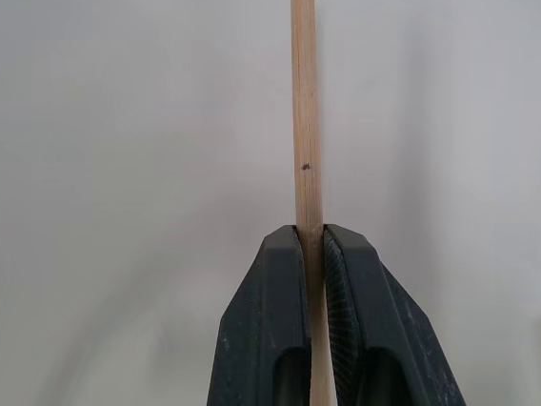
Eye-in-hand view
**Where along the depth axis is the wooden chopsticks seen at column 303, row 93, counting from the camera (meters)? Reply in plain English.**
In camera coordinates, the wooden chopsticks seen at column 303, row 93 has a depth of 0.098 m.

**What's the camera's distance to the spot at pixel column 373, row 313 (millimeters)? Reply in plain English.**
The depth of the spot at pixel column 373, row 313 is 64 mm.

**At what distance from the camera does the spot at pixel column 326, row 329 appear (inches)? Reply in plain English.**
The spot at pixel column 326, row 329 appears at a camera distance of 3.6 in.

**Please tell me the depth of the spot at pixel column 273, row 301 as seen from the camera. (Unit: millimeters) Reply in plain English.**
The distance from the camera to the spot at pixel column 273, row 301 is 66 mm.

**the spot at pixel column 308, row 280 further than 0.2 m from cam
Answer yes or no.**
no

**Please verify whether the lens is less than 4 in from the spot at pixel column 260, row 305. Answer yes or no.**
yes

